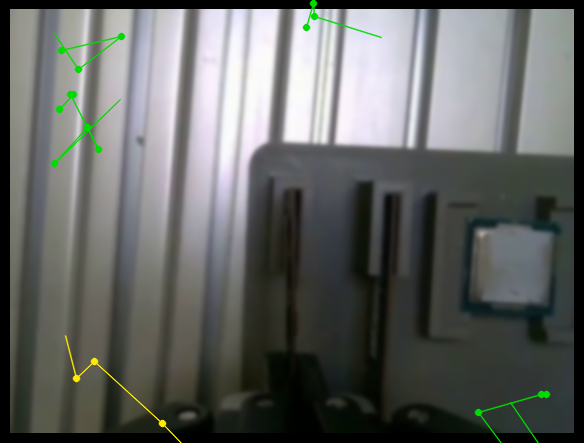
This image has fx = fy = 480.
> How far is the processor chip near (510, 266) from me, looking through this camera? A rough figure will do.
19 cm.
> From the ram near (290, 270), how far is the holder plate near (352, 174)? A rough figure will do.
5 cm.
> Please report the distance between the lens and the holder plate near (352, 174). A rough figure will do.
20 cm.
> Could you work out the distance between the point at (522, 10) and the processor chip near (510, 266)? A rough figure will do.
11 cm.
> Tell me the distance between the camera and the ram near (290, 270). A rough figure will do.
19 cm.
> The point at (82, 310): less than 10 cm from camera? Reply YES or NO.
NO.
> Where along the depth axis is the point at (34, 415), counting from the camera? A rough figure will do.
19 cm.
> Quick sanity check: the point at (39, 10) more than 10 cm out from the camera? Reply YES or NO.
YES.
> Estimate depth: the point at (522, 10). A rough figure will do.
21 cm.
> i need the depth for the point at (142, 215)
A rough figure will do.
19 cm.
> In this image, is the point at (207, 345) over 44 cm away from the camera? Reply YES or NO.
NO.
